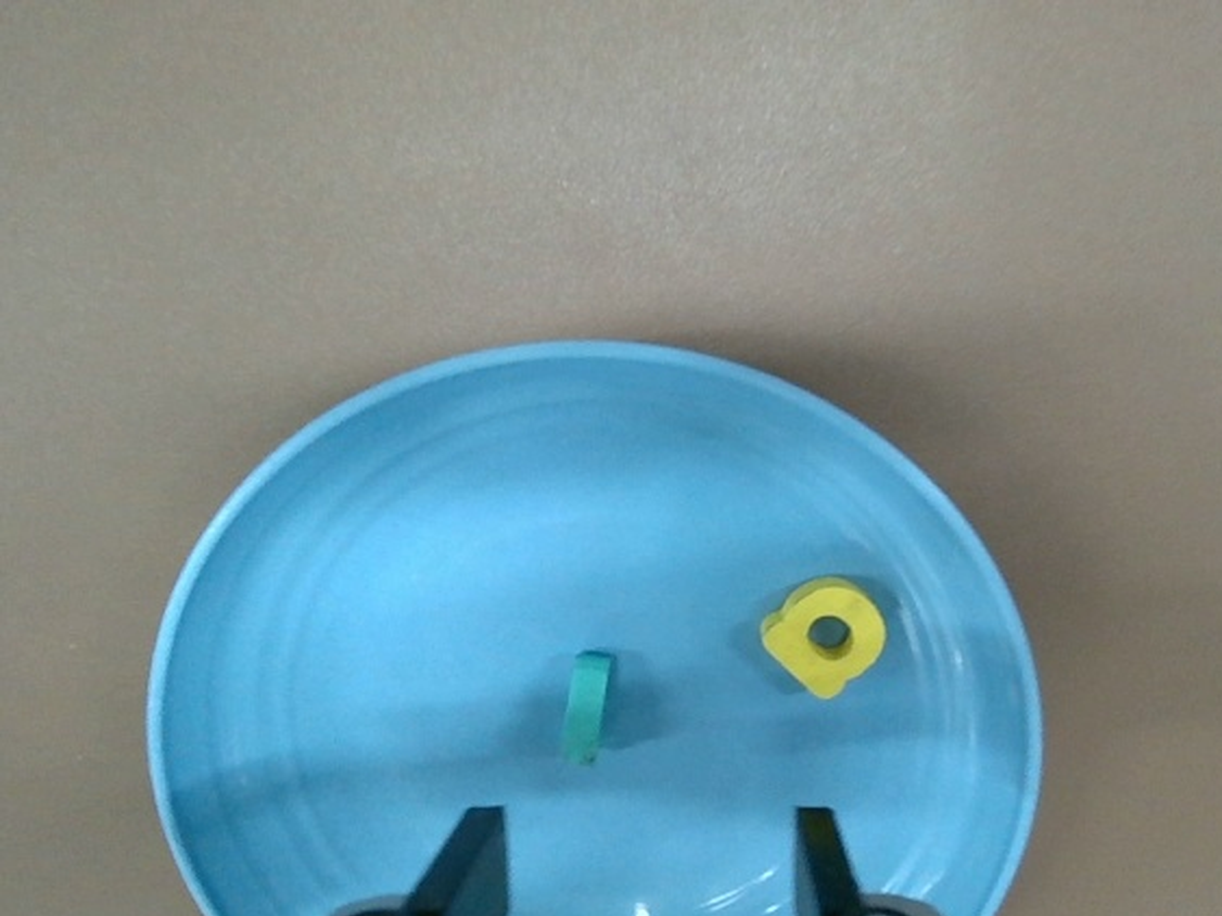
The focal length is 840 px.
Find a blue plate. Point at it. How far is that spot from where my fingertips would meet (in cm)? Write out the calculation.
Where the fingertips would meet: at (648, 848), depth ≈ 16.4 cm
Blue plate: at (346, 589), depth ≈ 19.2 cm
Forward = object depth − fingertip depth = 19.2 − 16.4 = 2.8 cm
Right of the fingertips ≈ -7.1 cm
Down from the fingertips ≈ -4.9 cm
Straight-line distance = √(forward² + right² + down²) = √(2.8² + (-7.1)² + (-4.9)²) = 9.1 cm
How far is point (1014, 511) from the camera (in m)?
0.20
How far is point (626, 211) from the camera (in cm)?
17.6
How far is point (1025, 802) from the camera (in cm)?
18.9
